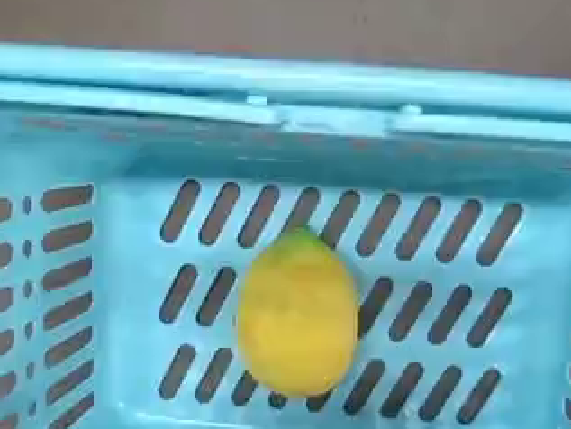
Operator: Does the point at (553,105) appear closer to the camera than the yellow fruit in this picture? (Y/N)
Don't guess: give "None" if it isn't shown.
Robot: Y.
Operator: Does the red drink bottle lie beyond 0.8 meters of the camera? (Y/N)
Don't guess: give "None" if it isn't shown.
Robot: None
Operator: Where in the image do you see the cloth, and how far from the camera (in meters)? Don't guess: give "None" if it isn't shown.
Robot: None
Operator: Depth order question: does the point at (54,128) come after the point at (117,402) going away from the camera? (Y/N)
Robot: N.
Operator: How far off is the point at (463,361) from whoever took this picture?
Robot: 0.38 meters, roughly.
